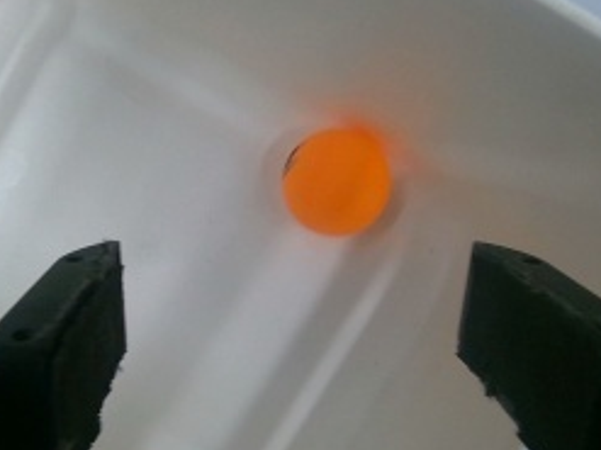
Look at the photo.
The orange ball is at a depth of 20.2 centimeters.
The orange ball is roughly 4.1 centimeters across.
